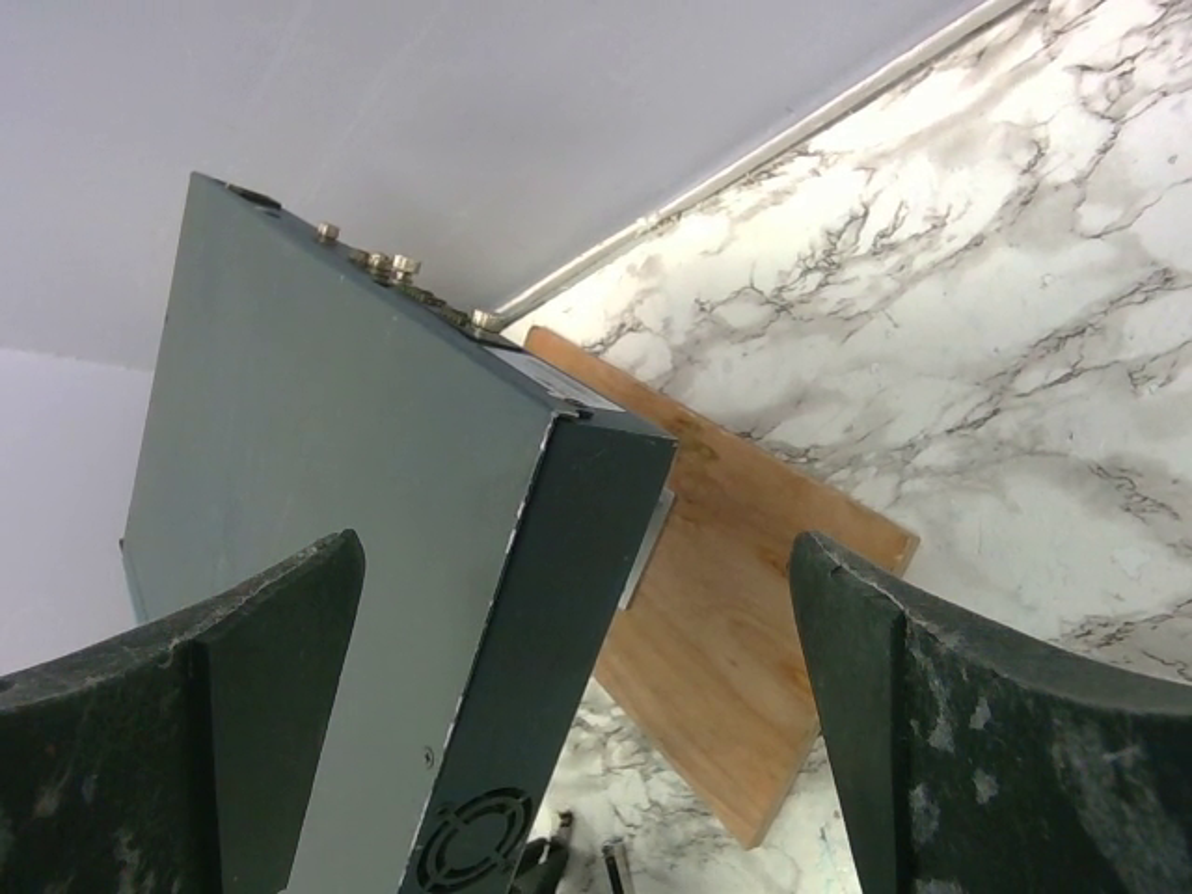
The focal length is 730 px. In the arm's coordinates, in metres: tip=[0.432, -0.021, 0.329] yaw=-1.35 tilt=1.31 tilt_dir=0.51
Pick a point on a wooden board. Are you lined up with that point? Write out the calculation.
Wooden board: pixel (701, 660)
Going straight down, the gripper lands at: (1078, 619)
Gap right in the image ≈ -0.230 m
Gap up in the image ≈ -0.010 m
Image right, in the arm's axes = (cos(yaw), sin(yaw)) = (cos(-1.35), sin(-1.35)) = (0.219, -0.976)
Image up, in the arm's axes = (-sin(yaw), cos(yaw)) = (0.976, 0.219)
Move = gap right * image right + gap up * image up = -0.230 * (0.219, -0.976) + (-0.010) * (0.976, 0.219) = (-0.060, 0.222) m
New position = tip + move = (0.432, -0.021) + (-0.060, 0.222) = (0.372, 0.201) m
Distance to move = sqrt((-0.060)^2 + 0.222^2) = 0.230 m
Lined up (within 0.02 m)? 0.230 >= 0.02, so no
